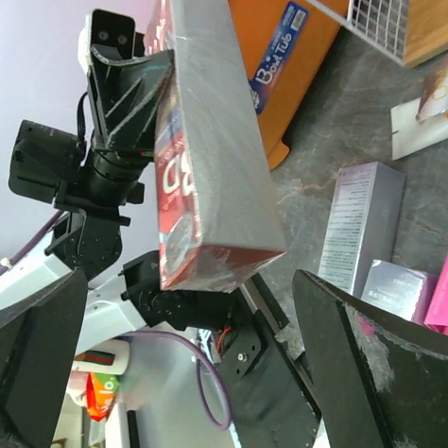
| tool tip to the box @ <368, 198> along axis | 5.2 inches |
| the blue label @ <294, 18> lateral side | right |
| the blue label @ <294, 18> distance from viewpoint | 15.6 inches |
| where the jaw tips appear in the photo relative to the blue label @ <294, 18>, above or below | below |
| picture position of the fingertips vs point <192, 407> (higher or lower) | higher |
